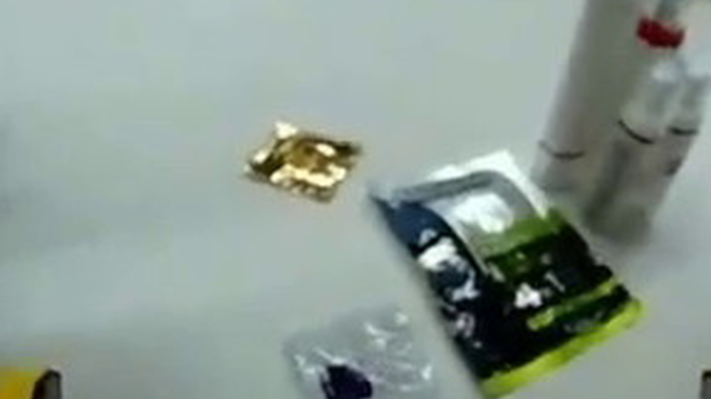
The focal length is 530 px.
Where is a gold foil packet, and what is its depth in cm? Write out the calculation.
Pixel: (303, 162)
Edges: (262, 147), (347, 175)
Size in pixels = √((347 − 262)² + (175 − 147)²) = 89 px
True size ≈ 6.6 cm
Depth = focal length × true size ÷ size in pixels = 530 × 6.6 ÷ 89 = 39.3 cm
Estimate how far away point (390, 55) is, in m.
0.503
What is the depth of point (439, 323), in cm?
27.2
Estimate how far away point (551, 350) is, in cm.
26.0
